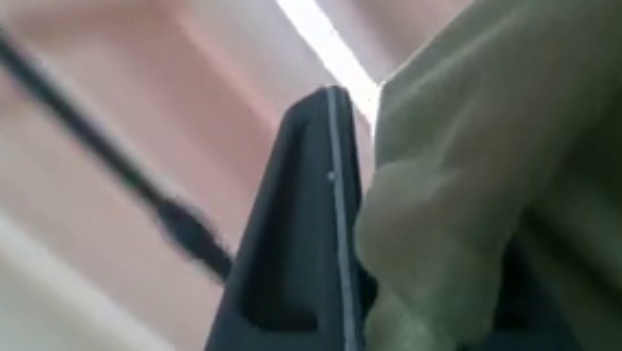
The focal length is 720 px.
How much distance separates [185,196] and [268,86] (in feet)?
0.49

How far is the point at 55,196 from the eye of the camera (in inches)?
30.56

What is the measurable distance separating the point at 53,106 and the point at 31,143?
26.4cm

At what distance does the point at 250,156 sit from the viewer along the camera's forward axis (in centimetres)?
80.0

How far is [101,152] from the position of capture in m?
0.53

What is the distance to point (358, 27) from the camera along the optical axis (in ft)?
2.14

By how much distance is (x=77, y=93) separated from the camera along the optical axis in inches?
26.75

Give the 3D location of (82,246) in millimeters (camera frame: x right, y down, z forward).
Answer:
(-259, 79, 810)

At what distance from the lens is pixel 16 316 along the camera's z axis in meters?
0.90

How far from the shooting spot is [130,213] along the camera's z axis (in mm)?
821

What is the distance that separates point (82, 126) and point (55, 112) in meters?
0.02

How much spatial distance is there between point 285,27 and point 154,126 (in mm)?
176

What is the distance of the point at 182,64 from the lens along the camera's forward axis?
0.72 metres

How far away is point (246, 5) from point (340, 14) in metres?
0.09

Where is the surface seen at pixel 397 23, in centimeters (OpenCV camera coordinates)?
(8.2, -14.6, 68.1)

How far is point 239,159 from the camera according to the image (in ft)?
2.61

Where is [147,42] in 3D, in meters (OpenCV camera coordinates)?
(-0.160, -0.131, 0.698)
